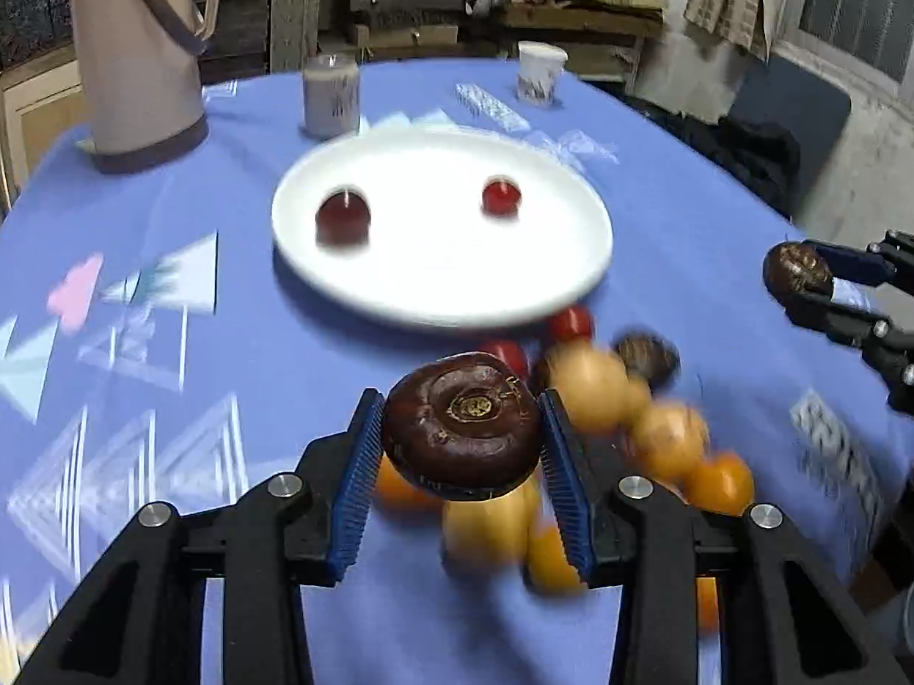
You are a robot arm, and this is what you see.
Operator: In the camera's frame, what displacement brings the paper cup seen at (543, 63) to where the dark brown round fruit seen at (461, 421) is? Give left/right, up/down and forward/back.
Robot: 11.4 cm left, then 34.5 cm down, then 46.5 cm back
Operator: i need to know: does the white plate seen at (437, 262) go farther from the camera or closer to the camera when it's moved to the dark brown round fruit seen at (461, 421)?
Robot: Closer
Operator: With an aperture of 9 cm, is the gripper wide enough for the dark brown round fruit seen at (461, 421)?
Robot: Yes
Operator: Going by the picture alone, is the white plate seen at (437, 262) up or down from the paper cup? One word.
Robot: Down
